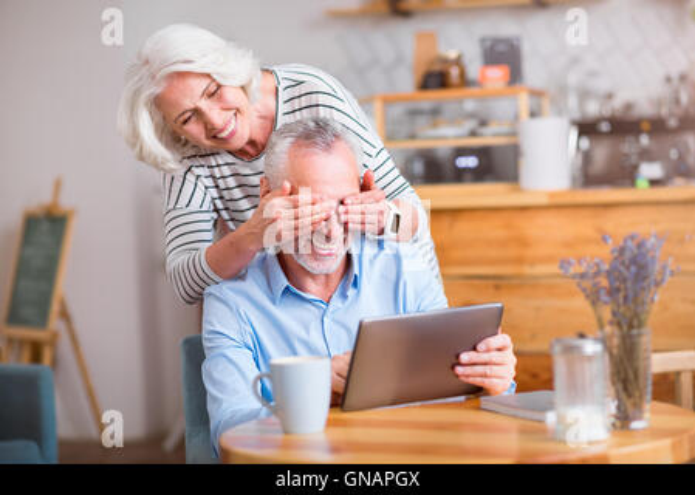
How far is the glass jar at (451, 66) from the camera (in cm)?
372.1
